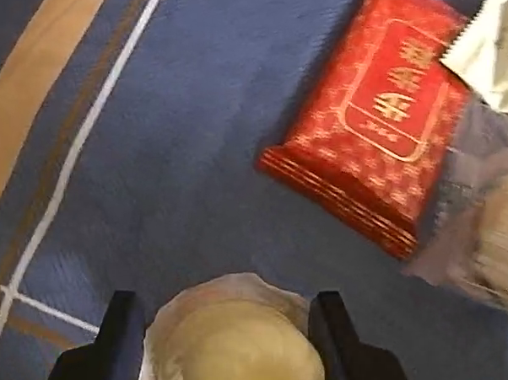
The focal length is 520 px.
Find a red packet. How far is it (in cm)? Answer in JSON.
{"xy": [366, 144], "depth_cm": 17.3}
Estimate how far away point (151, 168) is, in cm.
17.7
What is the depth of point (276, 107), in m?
0.188
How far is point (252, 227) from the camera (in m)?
0.172
